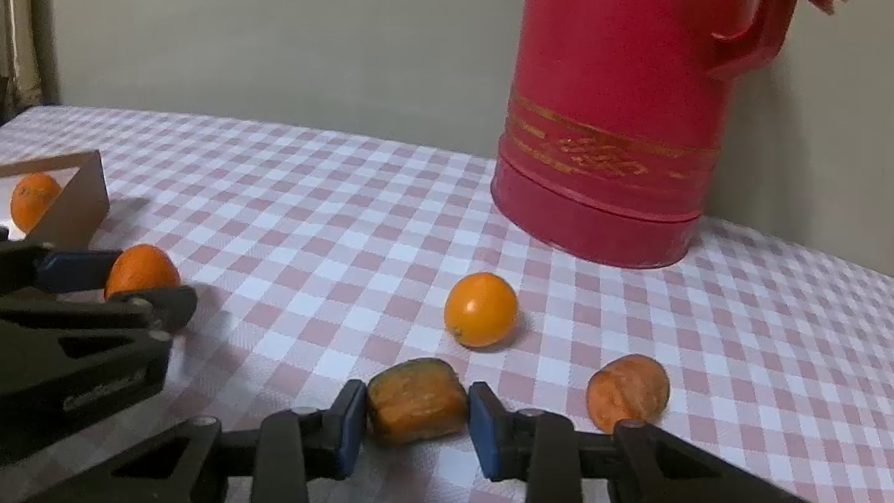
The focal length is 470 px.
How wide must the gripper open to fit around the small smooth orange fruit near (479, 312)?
3.1 centimetres
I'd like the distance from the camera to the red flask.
18.8 centimetres
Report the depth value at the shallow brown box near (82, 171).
22.6 centimetres
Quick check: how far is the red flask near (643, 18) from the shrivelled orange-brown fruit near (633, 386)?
17.7 centimetres
